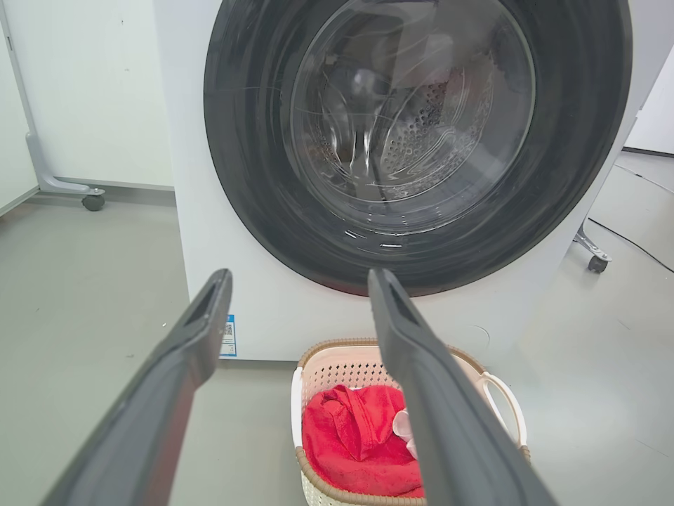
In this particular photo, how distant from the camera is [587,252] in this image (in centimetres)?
135.0

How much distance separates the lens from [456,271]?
1.747ft

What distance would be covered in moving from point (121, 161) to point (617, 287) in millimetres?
1772

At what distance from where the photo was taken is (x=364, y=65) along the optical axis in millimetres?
438

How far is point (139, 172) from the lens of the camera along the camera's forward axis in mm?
1212

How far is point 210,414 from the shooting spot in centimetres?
55.6

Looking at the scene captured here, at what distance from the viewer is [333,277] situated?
0.53 m

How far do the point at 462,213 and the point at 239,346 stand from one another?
0.46 m

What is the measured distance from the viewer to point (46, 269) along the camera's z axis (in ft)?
2.63

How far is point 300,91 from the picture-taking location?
41.9 cm

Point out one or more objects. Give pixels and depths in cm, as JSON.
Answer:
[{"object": "basket", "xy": [340, 365], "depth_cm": 55.5}]

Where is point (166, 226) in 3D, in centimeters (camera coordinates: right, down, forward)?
(-57.2, -8.9, 110.2)

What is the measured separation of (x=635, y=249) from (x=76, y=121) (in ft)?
7.25

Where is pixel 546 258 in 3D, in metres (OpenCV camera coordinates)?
(0.331, 0.010, 0.573)

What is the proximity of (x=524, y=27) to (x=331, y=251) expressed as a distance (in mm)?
346

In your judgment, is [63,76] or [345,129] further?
[63,76]

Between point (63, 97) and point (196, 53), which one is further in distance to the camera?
point (63, 97)

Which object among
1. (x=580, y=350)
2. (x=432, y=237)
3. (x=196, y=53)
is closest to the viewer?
(x=196, y=53)
